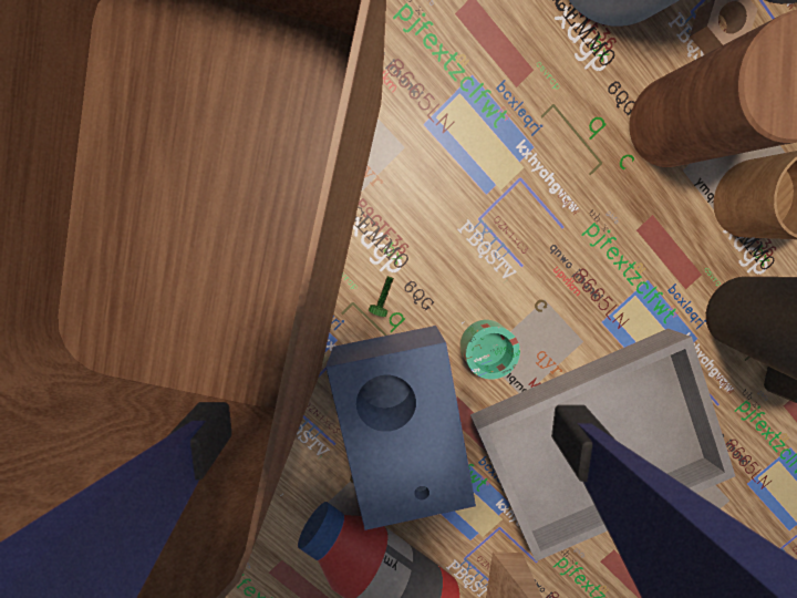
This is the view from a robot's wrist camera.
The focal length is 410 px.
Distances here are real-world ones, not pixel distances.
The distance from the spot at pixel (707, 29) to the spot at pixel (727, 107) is 88mm.
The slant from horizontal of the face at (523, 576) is 90°.
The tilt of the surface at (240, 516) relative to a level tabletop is 90°.
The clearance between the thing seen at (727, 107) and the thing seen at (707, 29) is 15mm.
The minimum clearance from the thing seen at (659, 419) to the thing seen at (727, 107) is 103mm.
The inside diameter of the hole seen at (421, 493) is 9mm.
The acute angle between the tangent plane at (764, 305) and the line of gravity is 7°.
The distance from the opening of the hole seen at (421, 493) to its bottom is 8mm.
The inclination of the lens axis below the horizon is 80°.
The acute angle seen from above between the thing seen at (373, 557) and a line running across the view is 41°.
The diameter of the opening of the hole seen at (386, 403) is 34mm.
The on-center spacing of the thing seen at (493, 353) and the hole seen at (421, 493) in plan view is 90mm.
